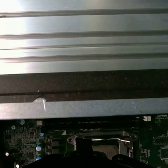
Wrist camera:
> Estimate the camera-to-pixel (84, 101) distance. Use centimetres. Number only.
5.7
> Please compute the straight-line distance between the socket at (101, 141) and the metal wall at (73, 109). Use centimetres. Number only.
16.2
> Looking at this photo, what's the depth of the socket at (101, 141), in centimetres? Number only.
19.8
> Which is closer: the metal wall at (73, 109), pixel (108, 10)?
metal wall at (73, 109)
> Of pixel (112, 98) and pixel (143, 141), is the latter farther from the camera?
Yes
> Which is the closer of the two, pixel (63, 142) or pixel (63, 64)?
pixel (63, 142)
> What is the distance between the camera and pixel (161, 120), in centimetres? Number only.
21.4
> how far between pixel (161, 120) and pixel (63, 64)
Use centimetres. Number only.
17.5
